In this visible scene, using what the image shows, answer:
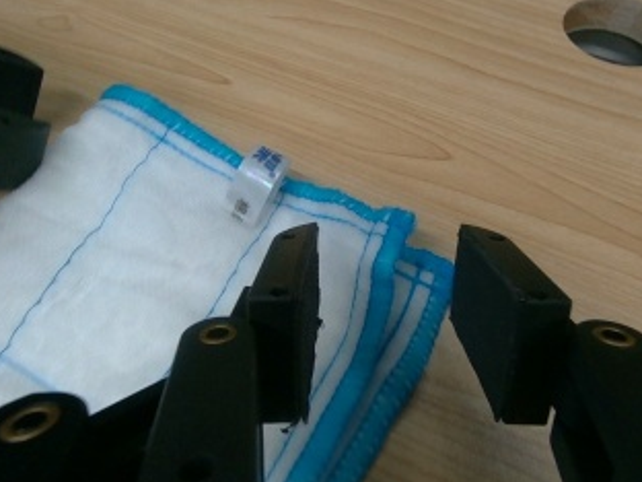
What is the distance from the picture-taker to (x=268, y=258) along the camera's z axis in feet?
0.283

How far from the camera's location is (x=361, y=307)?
0.127m

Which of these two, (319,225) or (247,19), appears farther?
(247,19)

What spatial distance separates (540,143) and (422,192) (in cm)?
5.0

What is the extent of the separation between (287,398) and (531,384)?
0.040m

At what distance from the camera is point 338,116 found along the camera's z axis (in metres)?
0.177

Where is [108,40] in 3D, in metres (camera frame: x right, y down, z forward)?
(-0.099, -0.094, 0.214)

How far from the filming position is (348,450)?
0.373ft

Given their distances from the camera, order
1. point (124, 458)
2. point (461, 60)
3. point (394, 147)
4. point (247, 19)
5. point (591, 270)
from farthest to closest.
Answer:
point (247, 19) → point (461, 60) → point (394, 147) → point (591, 270) → point (124, 458)

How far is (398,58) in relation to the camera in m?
0.192

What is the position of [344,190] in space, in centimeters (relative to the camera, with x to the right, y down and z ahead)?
(0.9, -1.8, 15.8)

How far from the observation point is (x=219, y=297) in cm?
12.7

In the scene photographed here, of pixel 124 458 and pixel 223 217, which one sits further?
pixel 223 217

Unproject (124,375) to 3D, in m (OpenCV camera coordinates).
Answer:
(-0.053, 0.036, 0.123)

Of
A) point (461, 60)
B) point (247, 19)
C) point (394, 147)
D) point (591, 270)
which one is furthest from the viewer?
point (247, 19)

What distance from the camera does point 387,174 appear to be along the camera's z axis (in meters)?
0.160

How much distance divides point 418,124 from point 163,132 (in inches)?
3.65

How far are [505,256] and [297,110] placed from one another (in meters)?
0.122

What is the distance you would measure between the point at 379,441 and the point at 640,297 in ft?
0.294

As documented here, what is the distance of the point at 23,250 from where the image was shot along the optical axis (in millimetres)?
137

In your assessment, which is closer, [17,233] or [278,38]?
[17,233]

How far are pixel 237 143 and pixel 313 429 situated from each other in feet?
0.356

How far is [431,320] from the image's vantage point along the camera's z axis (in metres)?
0.129
